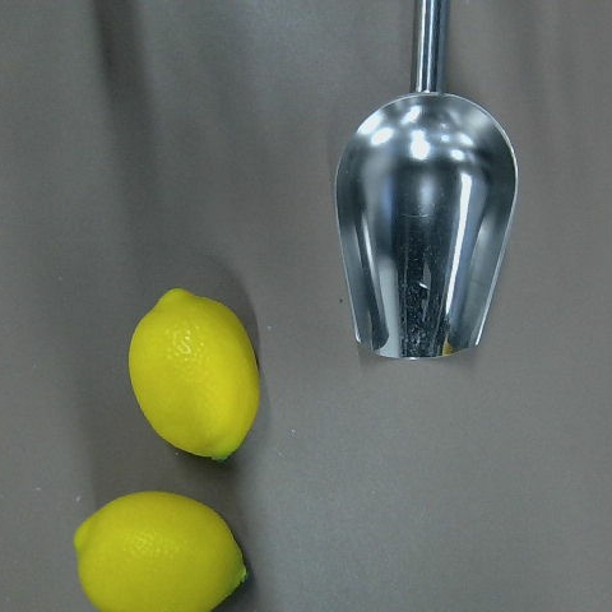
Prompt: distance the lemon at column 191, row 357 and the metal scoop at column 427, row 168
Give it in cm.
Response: 15.5cm

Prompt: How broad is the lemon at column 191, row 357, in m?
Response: 0.070m

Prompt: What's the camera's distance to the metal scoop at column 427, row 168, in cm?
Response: 30.9cm

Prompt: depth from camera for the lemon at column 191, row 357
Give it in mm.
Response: 291mm

